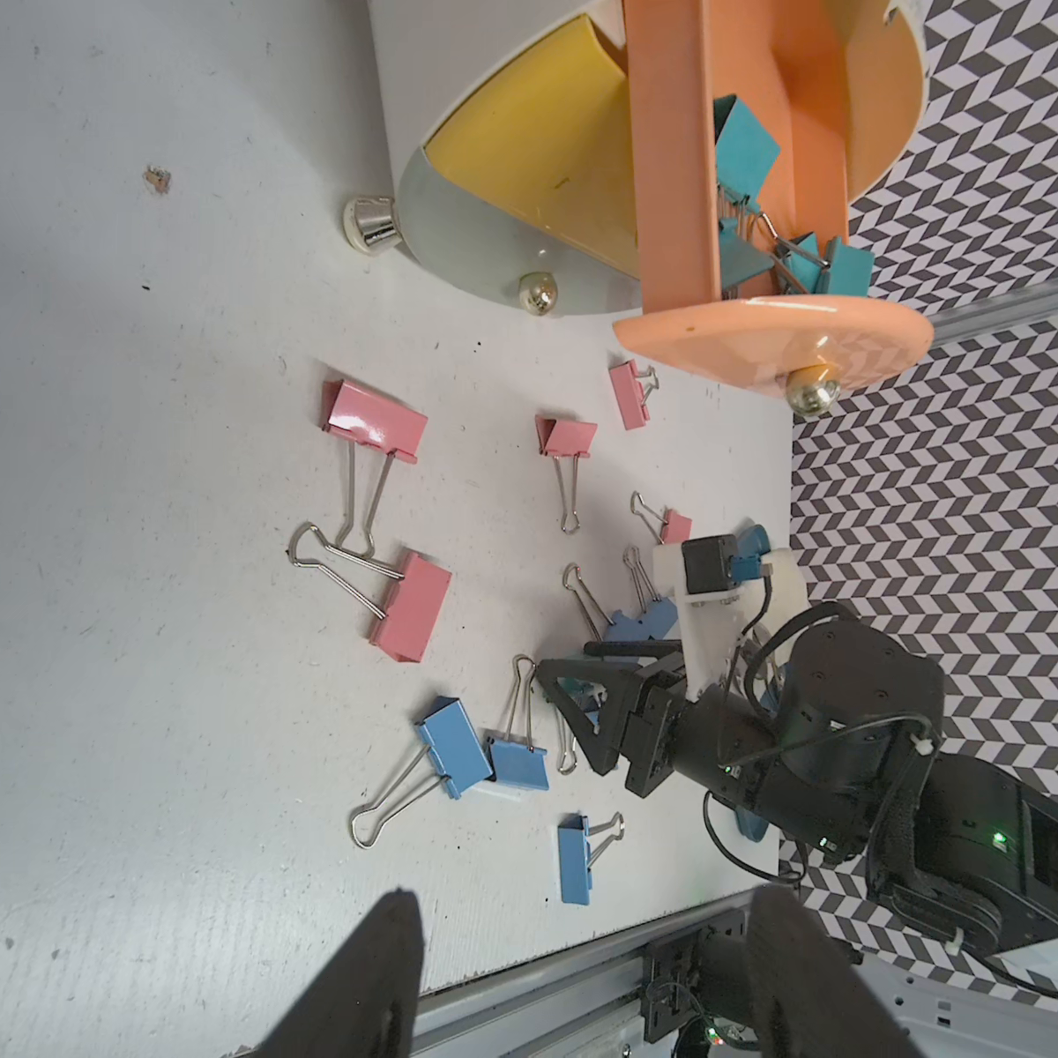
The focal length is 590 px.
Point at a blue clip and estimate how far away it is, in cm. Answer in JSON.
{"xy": [574, 831], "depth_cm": 43.3}
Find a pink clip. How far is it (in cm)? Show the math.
Location: (380, 424)
Opposite edges: (327, 401), (420, 438)
Apparent span = sqrt((420 - 327)**2 + (438 - 401)**2) = 100 px
Actual span ~ 5.3 cm
Distance = focal length * actual span / apparent span = 590 * 5.3 / 100 = 31.3 cm
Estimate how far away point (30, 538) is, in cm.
21.2
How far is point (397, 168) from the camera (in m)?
0.259
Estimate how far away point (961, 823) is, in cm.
28.4
